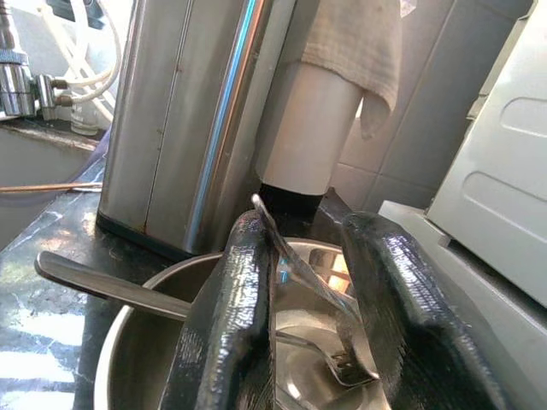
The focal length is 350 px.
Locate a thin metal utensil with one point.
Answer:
[300, 269]

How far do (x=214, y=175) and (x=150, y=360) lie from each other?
129mm

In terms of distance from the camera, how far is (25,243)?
0.746 ft

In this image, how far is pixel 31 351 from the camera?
6.33 inches

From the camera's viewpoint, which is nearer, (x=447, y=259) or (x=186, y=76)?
(x=186, y=76)

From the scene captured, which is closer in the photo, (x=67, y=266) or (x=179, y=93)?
(x=67, y=266)

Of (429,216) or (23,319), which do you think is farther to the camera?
(429,216)

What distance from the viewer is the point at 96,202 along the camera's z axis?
0.996 feet

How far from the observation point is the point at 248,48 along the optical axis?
0.216 meters

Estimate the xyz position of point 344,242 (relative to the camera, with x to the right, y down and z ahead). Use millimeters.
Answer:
(20, 12, 94)

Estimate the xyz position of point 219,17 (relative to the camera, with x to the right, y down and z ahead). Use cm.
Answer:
(-3.3, -11.4, 21.0)

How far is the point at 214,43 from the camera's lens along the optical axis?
215mm

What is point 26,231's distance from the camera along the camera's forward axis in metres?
0.240

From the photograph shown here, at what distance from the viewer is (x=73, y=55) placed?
39.2cm

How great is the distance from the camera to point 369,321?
0.078 m

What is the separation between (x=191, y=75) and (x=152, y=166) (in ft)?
0.231

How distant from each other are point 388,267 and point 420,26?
576 millimetres

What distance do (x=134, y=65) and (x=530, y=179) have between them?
0.372 m
